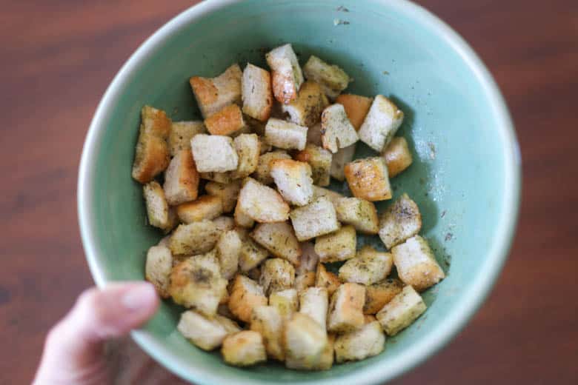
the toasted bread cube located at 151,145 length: 3 centimetres
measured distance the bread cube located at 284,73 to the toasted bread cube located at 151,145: 6 centimetres
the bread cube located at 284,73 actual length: 2 centimetres
